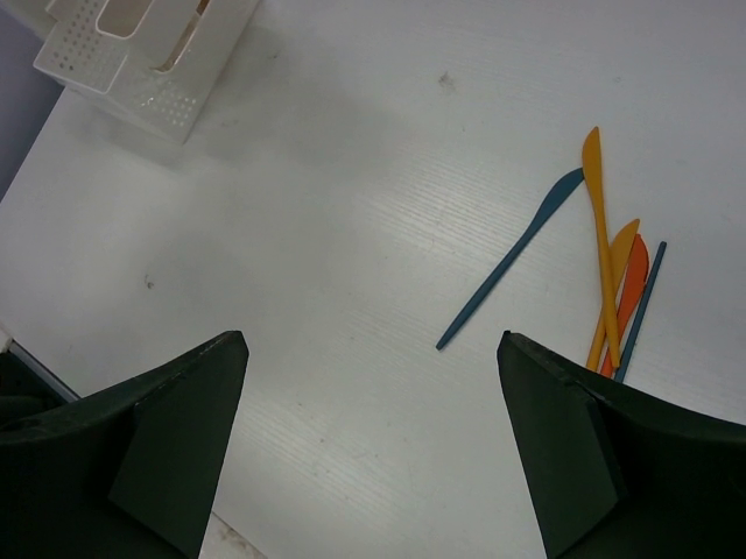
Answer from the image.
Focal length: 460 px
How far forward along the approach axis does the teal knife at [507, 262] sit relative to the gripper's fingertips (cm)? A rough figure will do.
16 cm
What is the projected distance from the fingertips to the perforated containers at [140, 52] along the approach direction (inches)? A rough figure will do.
12 in
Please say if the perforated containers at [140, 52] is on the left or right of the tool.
left
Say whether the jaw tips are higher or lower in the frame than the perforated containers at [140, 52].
lower
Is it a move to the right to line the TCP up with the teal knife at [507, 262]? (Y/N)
Y
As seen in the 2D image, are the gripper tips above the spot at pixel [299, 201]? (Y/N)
N
